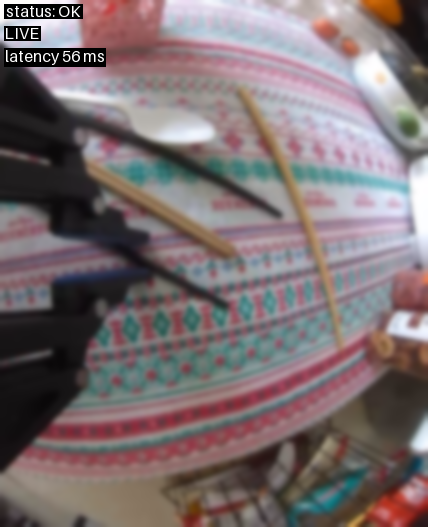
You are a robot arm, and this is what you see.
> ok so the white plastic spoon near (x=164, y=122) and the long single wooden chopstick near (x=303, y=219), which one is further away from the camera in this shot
The long single wooden chopstick.
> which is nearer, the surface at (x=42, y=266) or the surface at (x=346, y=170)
The surface at (x=42, y=266).
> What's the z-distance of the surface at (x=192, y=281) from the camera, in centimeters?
13.3 centimeters.
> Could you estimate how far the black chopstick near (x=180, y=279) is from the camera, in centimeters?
12.9 centimeters.
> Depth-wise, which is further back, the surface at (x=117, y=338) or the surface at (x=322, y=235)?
The surface at (x=322, y=235).
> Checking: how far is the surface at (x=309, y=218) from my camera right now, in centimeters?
15.9 centimeters.
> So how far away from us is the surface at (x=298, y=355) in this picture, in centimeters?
15.5 centimeters.
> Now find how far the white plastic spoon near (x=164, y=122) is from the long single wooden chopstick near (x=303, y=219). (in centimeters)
11.9 centimeters.
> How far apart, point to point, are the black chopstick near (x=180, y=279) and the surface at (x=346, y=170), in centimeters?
18.5 centimeters.
